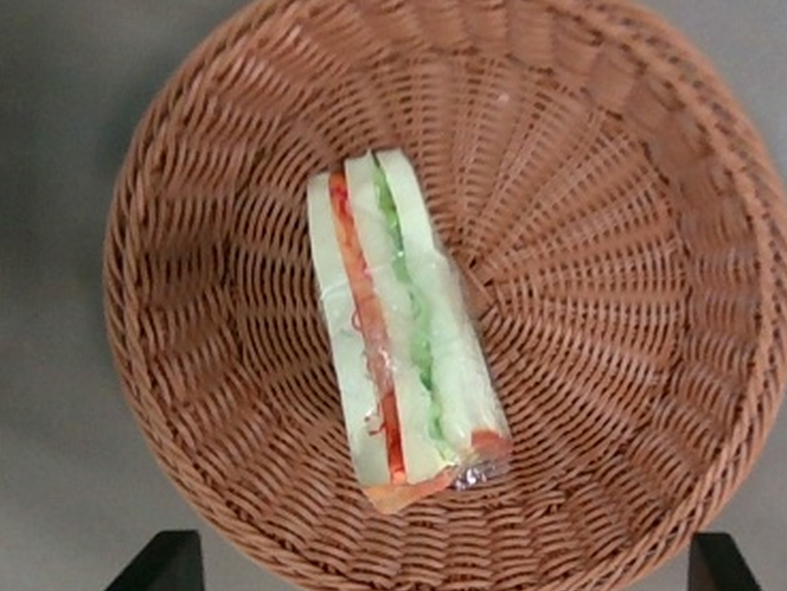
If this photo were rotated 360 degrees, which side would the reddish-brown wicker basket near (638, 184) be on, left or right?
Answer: right
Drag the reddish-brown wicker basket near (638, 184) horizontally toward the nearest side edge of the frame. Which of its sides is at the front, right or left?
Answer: right
